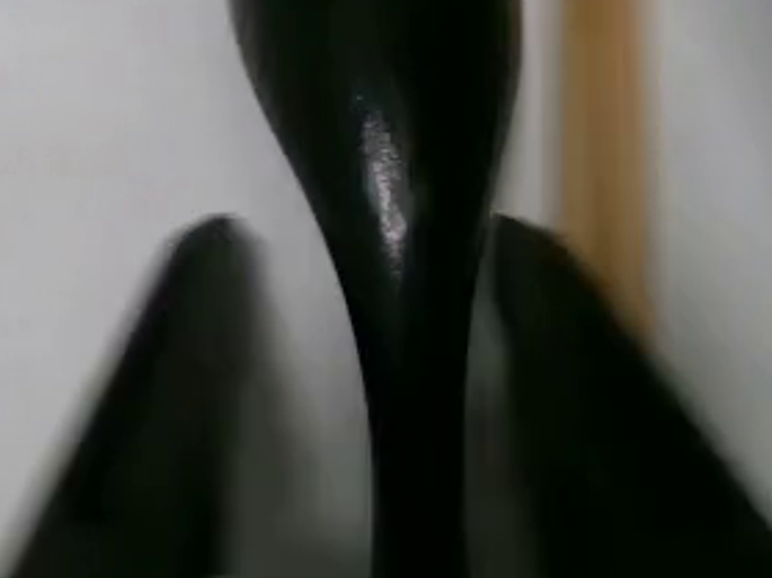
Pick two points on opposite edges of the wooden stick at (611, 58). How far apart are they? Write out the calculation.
Physical span ≈ 1.1 cm
Edges: (563, 58), (640, 58)
Span in the image = 640 - 563 = 77 px
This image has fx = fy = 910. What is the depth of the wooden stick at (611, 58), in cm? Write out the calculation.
Distance from the camera = focal length × physical span / span in the image = 910 × 1.1 / 77 = 13.0 cm
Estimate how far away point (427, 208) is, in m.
0.11
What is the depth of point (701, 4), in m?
0.13
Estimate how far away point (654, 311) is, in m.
0.13
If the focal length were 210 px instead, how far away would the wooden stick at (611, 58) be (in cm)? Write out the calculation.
Distance from the camera = focal length × physical span / span in the image = 210 × 1.1 / 77 = 3.0 cm
